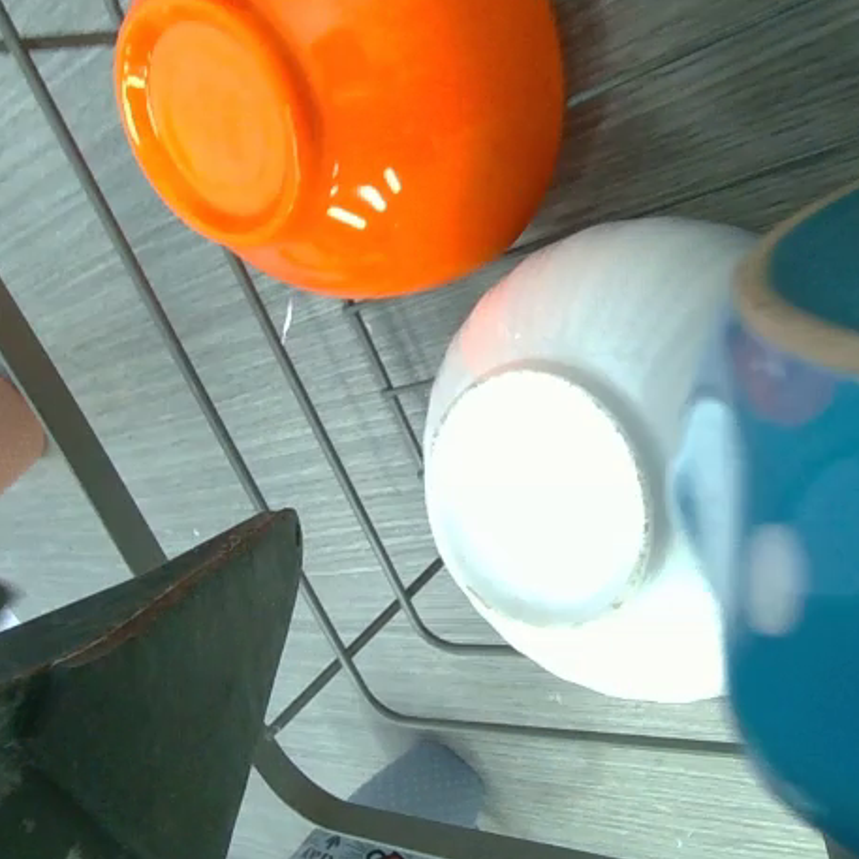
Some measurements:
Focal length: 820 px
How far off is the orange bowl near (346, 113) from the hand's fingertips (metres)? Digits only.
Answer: 0.091
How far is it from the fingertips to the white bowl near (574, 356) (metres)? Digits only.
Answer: 0.036
